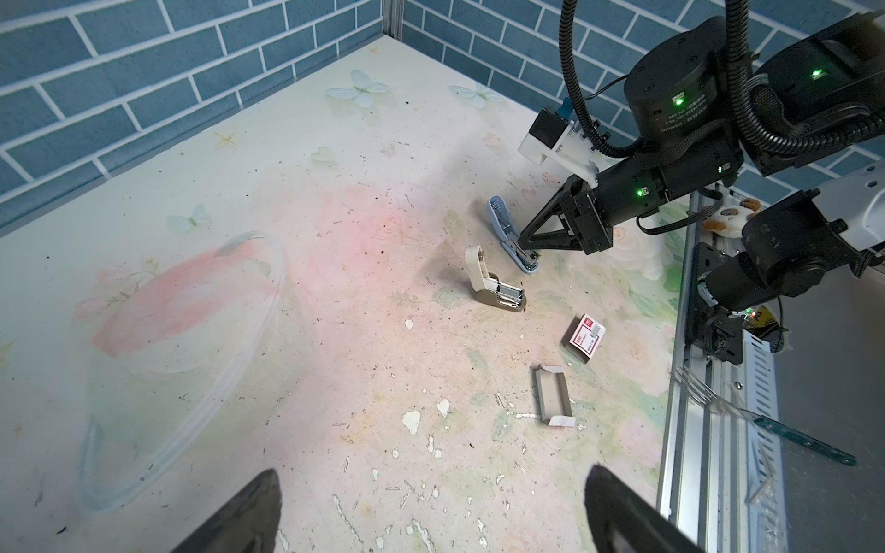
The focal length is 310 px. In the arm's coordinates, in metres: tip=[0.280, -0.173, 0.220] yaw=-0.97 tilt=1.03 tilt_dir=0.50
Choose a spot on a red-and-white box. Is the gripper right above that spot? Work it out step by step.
Red-and-white box: at (588, 335)
Where the gripper would land: (388, 501)
Offset right in the picture: about 0.231 m
Offset up in the picture: about 0.159 m
Picture right, in the arm's axes = (cos(yaw), sin(yaw)) = (cos(-0.97), sin(-0.97)) = (0.565, -0.825)
Picture up, in the arm's axes = (-sin(yaw), cos(yaw)) = (0.825, 0.565)
Move = offset right * picture right + offset up * picture up = 0.231 * (0.565, -0.825) + 0.159 * (0.825, 0.565) = (0.262, -0.101) m
New position = tip + move = (0.280, -0.173) + (0.262, -0.101) = (0.542, -0.274) m
Distance to move = sqrt(0.262^2 + (-0.101)^2) = 0.281 m
Lined up (within 0.02 m)? 0.281 >= 0.02, so no
